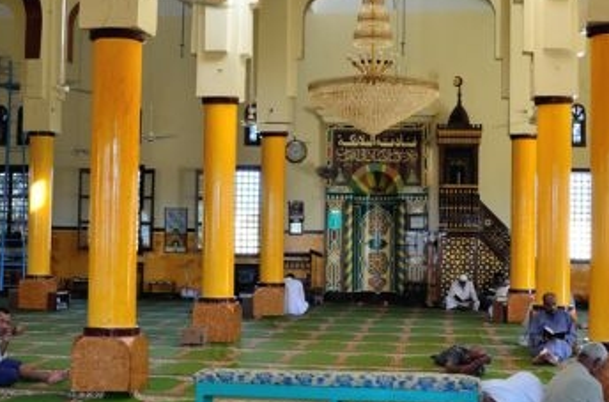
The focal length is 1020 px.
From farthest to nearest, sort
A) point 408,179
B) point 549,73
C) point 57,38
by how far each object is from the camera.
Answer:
point 408,179
point 57,38
point 549,73

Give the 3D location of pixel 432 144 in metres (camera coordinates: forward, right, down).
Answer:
(15.63, 1.97, -0.87)

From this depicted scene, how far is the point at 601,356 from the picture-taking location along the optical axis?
4853 millimetres

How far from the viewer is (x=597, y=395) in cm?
480

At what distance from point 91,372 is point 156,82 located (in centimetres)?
1041

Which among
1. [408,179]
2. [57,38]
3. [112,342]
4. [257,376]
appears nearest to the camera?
[257,376]

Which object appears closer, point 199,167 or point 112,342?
point 112,342

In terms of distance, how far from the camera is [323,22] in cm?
1637

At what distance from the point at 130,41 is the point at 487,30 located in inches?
397

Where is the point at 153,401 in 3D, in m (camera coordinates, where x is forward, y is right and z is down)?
(6.49, -0.96, 1.27)

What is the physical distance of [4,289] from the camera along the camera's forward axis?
15.6 m

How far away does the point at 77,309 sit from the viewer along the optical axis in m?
13.5

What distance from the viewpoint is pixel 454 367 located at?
290 inches

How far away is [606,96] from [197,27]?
4.80m

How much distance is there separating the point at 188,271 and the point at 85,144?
2.71m

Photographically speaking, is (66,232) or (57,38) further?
(66,232)

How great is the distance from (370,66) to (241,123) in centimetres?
682

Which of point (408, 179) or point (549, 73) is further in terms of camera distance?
point (408, 179)

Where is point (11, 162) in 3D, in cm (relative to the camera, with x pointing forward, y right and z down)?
(1668, -481, -64)

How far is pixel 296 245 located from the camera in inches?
629

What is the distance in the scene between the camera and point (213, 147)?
9791mm

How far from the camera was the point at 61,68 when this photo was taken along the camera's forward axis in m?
12.7

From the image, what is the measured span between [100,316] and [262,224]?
6007 mm
